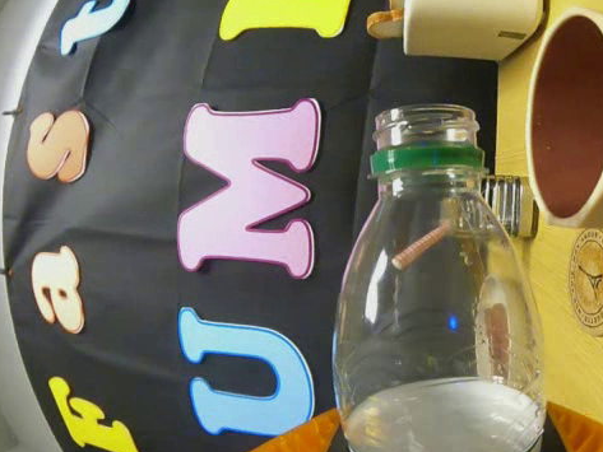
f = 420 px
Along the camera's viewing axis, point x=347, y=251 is 73.5 centimeters out.
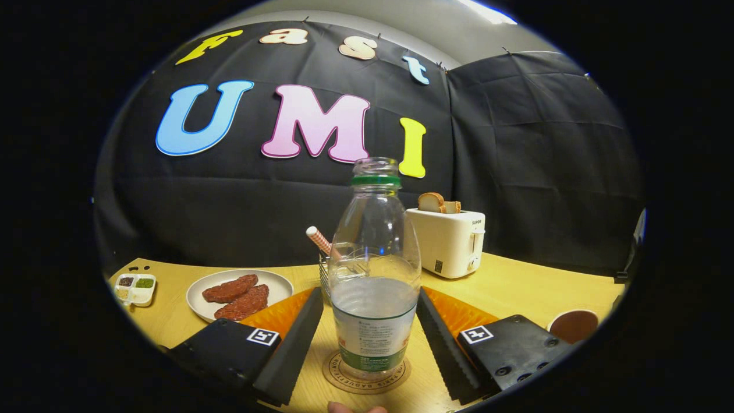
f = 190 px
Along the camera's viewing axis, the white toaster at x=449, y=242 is 37.0 centimeters out.
